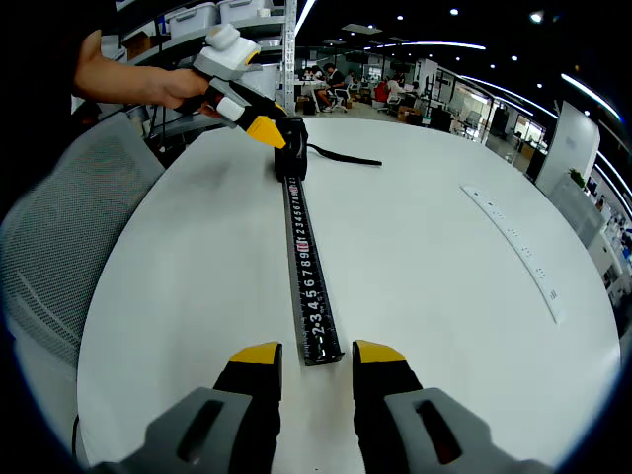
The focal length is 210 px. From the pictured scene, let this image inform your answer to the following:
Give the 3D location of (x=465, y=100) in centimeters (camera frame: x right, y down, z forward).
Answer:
(376.4, -371.5, 339.7)

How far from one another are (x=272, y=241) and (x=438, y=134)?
2.445 ft

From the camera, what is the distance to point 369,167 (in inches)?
12.83

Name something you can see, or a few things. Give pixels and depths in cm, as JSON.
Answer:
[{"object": "blade", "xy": [309, 268], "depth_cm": 16.8}]

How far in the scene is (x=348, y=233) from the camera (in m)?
0.21

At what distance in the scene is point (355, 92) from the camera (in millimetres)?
4421

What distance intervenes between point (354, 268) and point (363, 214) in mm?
79

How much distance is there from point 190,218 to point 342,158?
25.6 centimetres

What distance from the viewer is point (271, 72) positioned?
86.9 cm

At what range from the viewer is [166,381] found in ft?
0.32

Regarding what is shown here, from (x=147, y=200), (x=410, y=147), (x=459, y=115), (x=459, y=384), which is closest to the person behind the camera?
(x=459, y=384)

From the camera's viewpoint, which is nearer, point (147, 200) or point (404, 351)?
point (404, 351)

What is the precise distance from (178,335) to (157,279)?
69 millimetres

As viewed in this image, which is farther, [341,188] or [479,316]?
[341,188]

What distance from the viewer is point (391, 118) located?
12.333 ft

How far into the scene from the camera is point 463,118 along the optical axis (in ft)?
11.97

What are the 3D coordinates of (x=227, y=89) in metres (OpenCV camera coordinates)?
(-0.113, -0.191, 0.186)

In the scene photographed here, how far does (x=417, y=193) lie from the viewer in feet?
0.92
